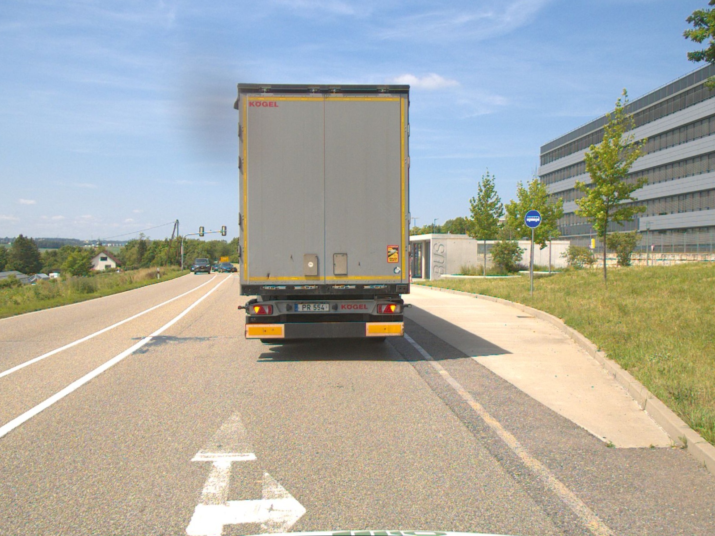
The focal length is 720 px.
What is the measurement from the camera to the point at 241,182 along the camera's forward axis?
32.9ft

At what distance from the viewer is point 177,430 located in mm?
6447

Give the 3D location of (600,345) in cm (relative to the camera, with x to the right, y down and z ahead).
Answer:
(386, 118, 1148)

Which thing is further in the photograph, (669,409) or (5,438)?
(669,409)

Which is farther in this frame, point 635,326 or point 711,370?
point 635,326

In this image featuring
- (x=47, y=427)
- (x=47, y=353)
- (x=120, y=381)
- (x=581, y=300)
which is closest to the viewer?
(x=47, y=427)

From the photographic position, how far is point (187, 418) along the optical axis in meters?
7.03

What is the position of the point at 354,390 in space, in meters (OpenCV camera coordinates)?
(-0.04, 1.37, 8.45)

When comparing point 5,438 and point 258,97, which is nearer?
point 5,438

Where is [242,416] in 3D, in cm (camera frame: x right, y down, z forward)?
(-114, 139, 710)

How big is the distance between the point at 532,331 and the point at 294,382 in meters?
7.80

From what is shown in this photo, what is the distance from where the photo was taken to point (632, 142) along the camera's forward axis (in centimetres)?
2501

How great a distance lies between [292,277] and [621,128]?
18.8 metres

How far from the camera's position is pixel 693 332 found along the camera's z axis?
1133 centimetres

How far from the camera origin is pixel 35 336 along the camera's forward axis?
1520cm

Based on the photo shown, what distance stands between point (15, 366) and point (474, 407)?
694 cm

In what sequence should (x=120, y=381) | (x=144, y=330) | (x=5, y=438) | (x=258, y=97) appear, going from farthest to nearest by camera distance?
(x=144, y=330)
(x=258, y=97)
(x=120, y=381)
(x=5, y=438)

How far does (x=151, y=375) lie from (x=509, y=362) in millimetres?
5096

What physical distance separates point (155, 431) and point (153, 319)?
1270 centimetres

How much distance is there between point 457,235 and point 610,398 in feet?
139

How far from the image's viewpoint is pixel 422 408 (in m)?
7.54

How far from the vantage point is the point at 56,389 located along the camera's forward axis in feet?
28.2

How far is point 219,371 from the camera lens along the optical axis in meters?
9.88
